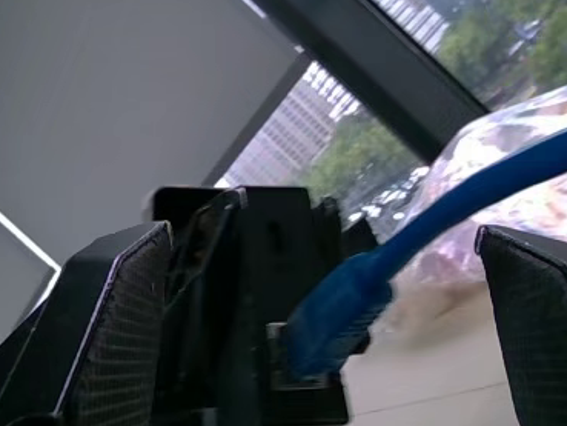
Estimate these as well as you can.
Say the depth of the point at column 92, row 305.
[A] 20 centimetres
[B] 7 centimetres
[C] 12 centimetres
B
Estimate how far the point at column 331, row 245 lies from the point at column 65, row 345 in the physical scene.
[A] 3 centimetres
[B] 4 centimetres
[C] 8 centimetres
C
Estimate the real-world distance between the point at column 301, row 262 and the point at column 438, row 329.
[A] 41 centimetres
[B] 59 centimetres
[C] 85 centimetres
A
